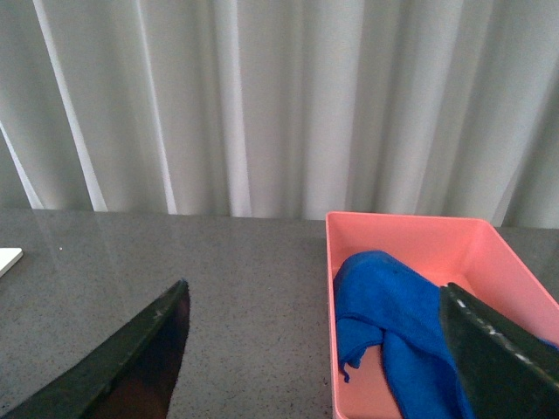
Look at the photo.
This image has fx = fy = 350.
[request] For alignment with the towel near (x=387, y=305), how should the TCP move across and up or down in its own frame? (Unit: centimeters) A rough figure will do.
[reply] right by 12 cm, then down by 24 cm
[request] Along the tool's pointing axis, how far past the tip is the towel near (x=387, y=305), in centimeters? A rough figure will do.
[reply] 24 cm
